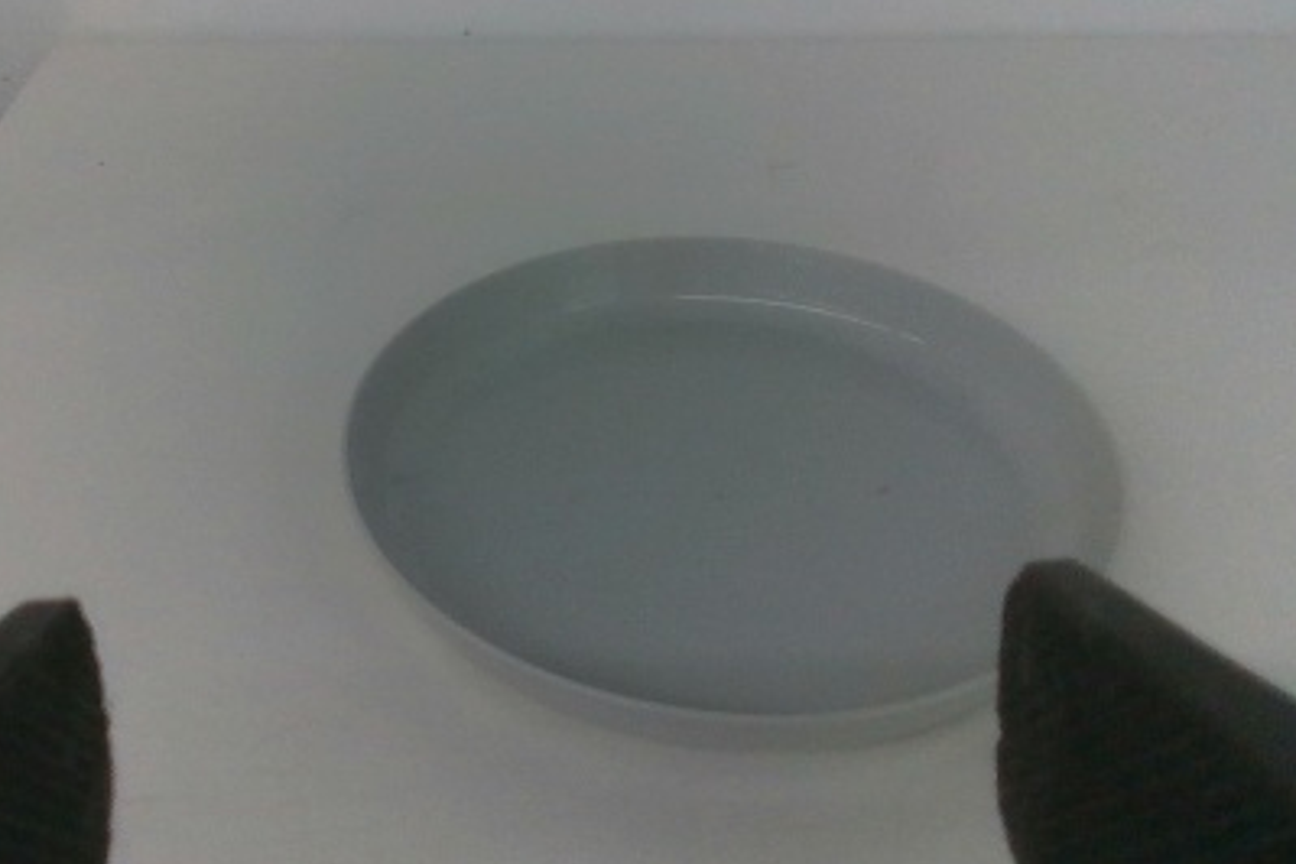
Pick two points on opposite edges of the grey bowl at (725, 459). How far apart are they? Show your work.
True size ≈ 18.5 cm
Opposite edges: (355, 492), (1118, 492)
Apparent size = 1118 - 355 = 763 px
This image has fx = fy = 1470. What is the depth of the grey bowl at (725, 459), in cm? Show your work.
Distance = focal length * true size / apparent size = 1470 * 18.5 / 763 = 35.6 cm
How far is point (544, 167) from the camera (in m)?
0.537
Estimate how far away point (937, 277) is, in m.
0.467
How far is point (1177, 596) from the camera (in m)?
0.340
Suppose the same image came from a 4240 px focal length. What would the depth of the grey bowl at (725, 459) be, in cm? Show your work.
Distance = focal length * true size / apparent size = 4240 * 18.5 / 763 = 102.8 cm
